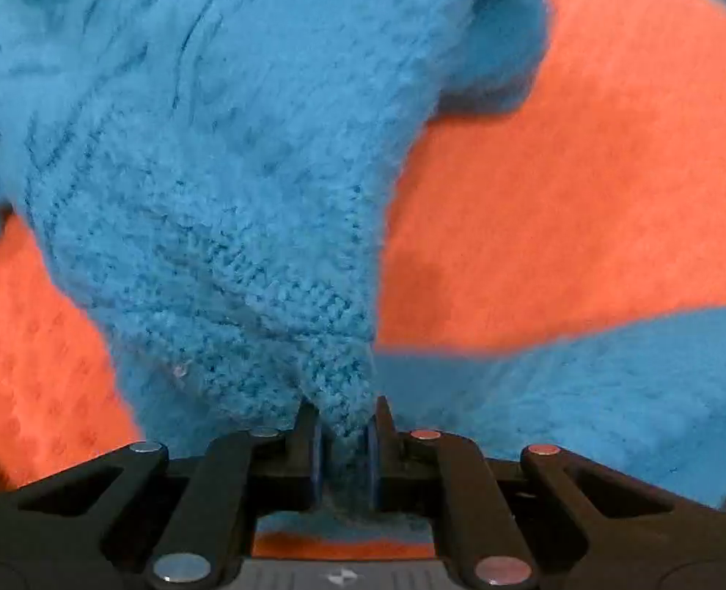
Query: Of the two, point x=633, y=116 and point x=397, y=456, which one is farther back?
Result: point x=633, y=116
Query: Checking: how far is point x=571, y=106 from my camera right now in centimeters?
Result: 32.1
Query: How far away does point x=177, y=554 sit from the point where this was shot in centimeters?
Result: 5.7
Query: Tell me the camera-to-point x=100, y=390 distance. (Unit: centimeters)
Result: 27.3
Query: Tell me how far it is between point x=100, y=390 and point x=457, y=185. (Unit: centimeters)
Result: 23.4
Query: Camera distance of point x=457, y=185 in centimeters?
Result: 30.9
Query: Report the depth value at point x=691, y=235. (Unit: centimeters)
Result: 29.0
